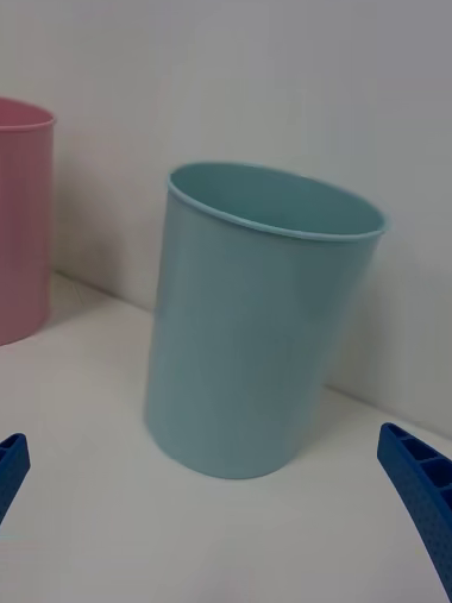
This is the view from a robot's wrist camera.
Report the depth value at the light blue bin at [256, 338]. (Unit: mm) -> Its depth is about 316 mm.
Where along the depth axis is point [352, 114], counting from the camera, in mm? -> About 415 mm.
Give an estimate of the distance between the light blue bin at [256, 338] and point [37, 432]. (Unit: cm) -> approx 21.1 cm
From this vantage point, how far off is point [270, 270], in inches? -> Roughly 11.4 in from the viewpoint.
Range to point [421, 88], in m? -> Somewhere near 0.387 m.
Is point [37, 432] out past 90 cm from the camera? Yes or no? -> no
